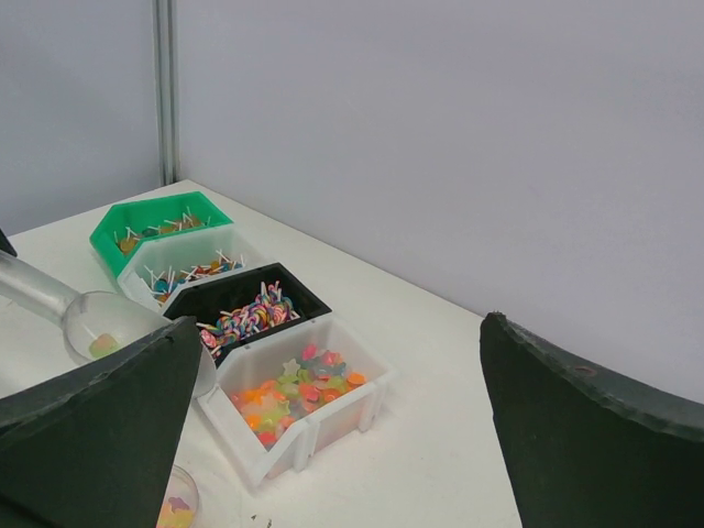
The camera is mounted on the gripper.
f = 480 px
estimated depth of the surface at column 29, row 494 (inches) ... 2.6
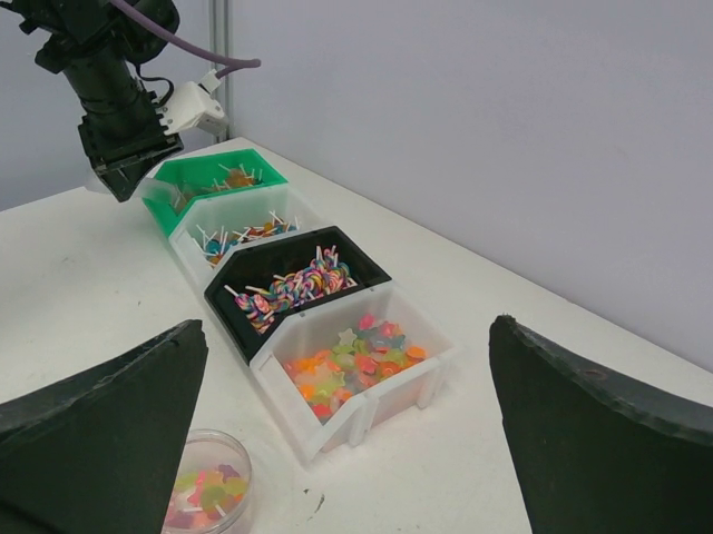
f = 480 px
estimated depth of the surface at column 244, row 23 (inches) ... 34.5
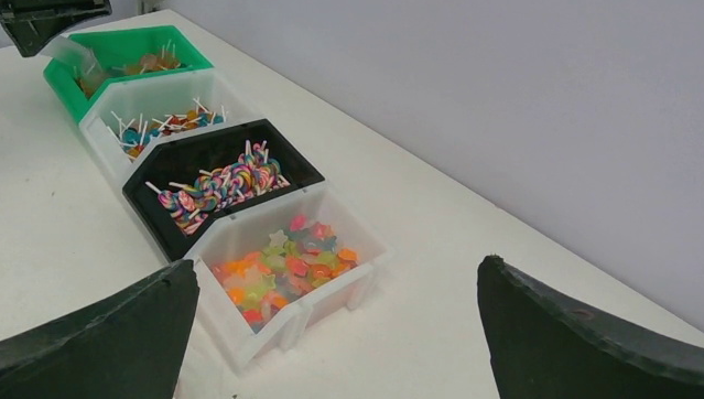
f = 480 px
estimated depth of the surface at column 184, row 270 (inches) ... 5.4
